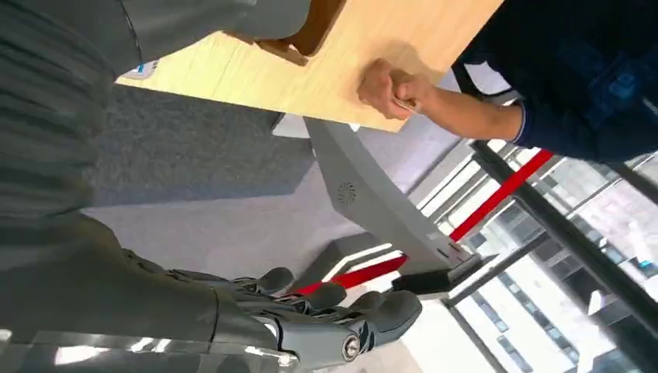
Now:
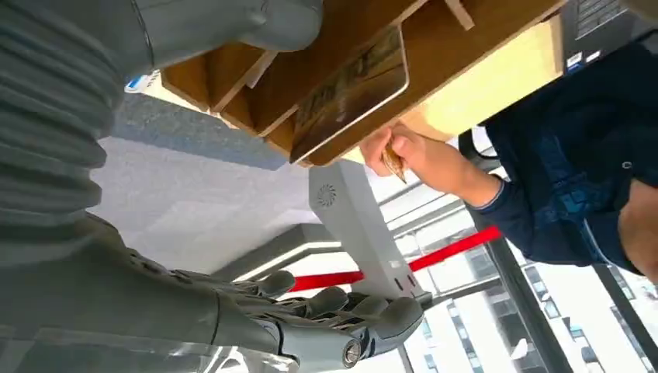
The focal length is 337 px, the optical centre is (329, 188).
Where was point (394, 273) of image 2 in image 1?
[435, 244]
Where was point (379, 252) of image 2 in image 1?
[411, 227]
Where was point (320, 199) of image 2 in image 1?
[341, 199]
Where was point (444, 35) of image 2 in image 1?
out of view
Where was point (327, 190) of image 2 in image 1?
[346, 189]
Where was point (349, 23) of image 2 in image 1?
out of view
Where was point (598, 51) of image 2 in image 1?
out of view
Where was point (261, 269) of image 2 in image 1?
hidden
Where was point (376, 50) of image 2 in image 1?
out of view
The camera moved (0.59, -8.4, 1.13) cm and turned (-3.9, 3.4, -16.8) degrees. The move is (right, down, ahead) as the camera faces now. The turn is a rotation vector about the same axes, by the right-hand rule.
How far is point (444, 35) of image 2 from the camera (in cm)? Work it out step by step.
In image 1: out of view, so can't triangulate
Depth by eye ≈ 13.5 cm
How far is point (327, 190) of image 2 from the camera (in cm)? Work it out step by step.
In image 1: (346, 189)
Lens distortion: small
Corrected for the turn = (346, 189) rotated by (3.9, -3.4, 16.8) degrees = (329, 168)
Disparity in y = 168 - 190 = -22 px
Pixels from centre = 168 - 188 = -20 px
Depth = (focal length * move down - pixels from centre * move ahead) / disparity = (337 * (-8.4) - (-20) * 1.13) / (-22) = (-2830.8 - (-22.6)) / (-22) = -2808.2 / (-22) = 127.6 cm
